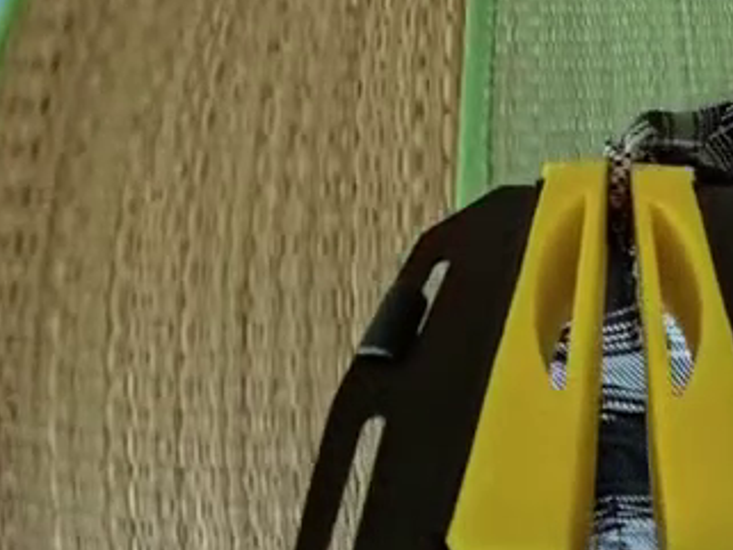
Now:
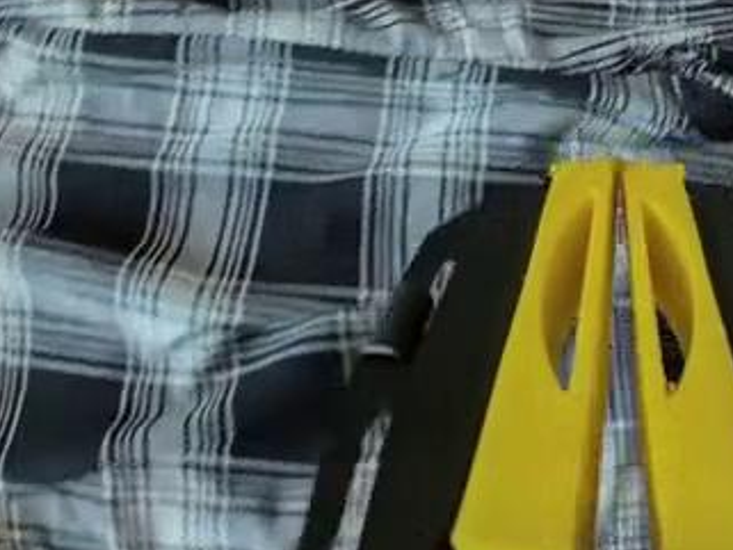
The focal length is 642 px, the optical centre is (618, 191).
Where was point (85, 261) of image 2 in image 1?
out of view
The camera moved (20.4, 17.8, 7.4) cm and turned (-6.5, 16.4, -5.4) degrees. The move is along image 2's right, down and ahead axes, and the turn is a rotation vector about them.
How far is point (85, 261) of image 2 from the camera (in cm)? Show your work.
Match in image 1: out of view, so can't triangulate
Depth ~ 16.1 cm
